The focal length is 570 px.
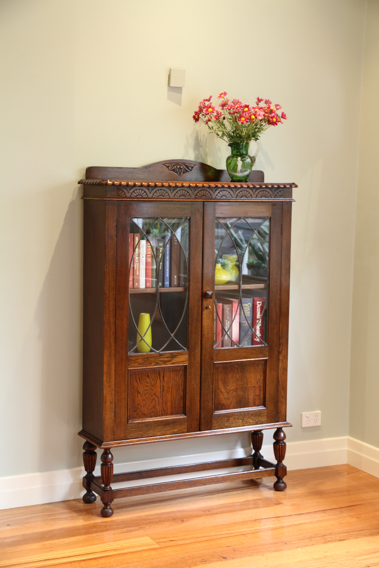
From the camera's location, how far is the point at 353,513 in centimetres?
267

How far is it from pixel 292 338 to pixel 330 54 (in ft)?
5.16

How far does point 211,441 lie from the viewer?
3016mm

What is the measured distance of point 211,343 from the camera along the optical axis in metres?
2.64

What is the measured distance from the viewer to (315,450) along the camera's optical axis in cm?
327

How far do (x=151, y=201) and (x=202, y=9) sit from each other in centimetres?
109

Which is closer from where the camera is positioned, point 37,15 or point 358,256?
point 37,15

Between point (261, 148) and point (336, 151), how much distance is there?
486mm

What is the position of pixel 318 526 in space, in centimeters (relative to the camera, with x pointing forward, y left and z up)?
(253, -57, -108)

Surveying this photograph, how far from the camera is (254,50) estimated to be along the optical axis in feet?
9.66

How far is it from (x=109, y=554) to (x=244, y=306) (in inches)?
47.9

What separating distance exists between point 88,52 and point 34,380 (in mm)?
1533

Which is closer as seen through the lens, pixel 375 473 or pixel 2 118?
pixel 2 118

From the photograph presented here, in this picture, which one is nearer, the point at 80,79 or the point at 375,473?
the point at 80,79

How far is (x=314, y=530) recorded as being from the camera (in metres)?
2.49

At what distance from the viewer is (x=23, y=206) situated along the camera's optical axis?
258 centimetres

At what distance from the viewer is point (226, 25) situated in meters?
2.88

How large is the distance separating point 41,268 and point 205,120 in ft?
3.60

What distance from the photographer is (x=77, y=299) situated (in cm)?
271

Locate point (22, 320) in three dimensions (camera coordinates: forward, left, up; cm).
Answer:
(262, 77, -17)

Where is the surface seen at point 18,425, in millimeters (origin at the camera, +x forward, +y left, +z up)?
(2641, 793, -654)
